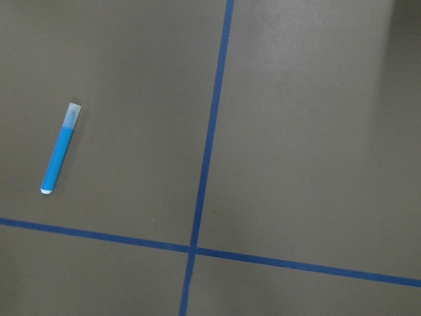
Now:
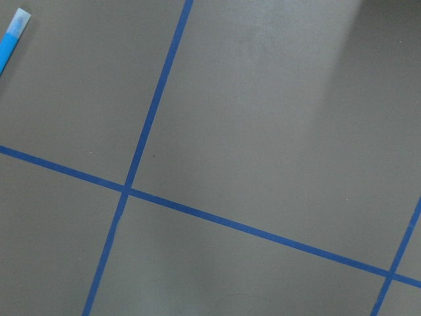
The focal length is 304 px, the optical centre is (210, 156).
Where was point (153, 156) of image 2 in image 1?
[213, 212]
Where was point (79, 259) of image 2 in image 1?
out of view
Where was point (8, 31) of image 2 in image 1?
[63, 125]
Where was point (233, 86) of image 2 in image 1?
[279, 130]
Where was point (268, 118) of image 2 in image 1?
[320, 154]
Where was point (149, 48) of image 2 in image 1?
[191, 111]
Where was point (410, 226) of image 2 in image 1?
out of view
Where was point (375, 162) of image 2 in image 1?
out of view
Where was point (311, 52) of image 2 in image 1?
[350, 81]
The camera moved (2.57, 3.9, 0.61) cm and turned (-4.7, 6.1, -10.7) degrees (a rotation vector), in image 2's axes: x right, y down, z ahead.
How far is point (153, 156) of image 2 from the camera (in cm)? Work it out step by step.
In image 1: (213, 212)
Lens distortion: small
Corrected for the turn = (213, 212) rotated by (4.7, -6.1, 10.7) degrees = (173, 184)
Disparity in y = 184 - 156 = 28 px
Pixels from centre = 184 - 156 = 28 px
Depth = (focal length × move down - pixels from centre × move ahead) / disparity = (304 × 3.9 - 28 × 0.61) / 28 = (1185.6 - 17.08) / 28 = 1168.52 / 28 = 41.7 cm
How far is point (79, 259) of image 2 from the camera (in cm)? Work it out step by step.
In image 1: out of view, so can't triangulate
Depth by eye ≈ 42.8 cm
